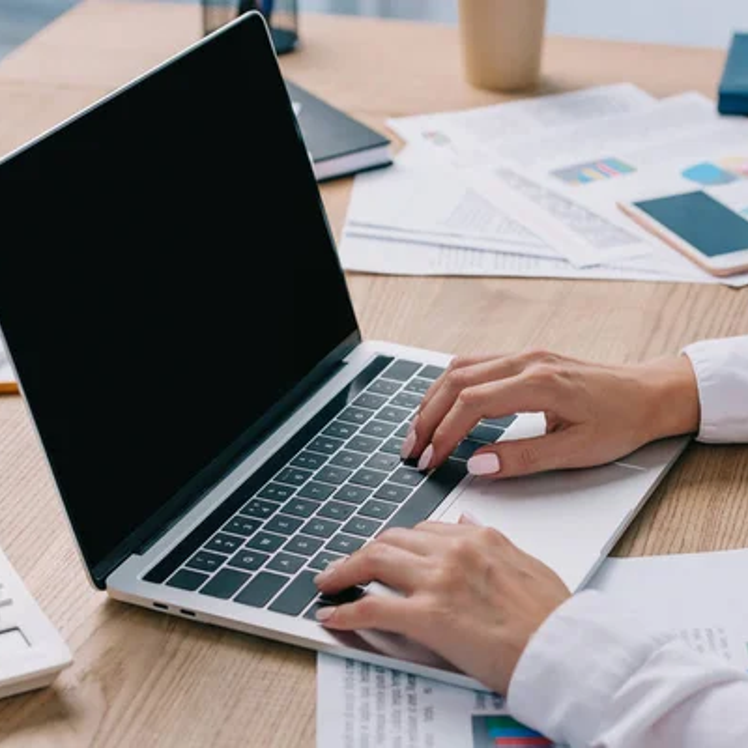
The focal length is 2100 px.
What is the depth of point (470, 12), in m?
1.67
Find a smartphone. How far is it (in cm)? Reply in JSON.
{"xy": [707, 232], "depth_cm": 143.4}
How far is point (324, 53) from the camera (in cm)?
176.3
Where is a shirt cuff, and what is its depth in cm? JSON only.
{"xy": [745, 388], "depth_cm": 120.4}
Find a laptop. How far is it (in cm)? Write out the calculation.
Location: (232, 361)
Edges: (36, 143), (474, 687)
Size in pixels = sqrt((474 - 36)**2 + (687 - 143)**2) = 698 px
Physical size ~ 36.7 cm
Distance = focal length * physical size / size in pixels = 2100 * 36.7 / 698 = 110.4 cm
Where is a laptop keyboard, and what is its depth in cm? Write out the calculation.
Location: (322, 496)
Edges: (187, 589), (513, 417)
Size in pixels = sqrt((513 - 187)**2 + (589 - 417)**2) = 369 px
Physical size ~ 19.5 cm
Distance = focal length * physical size / size in pixels = 2100 * 19.5 / 369 = 111.0 cm
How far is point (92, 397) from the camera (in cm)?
104.6
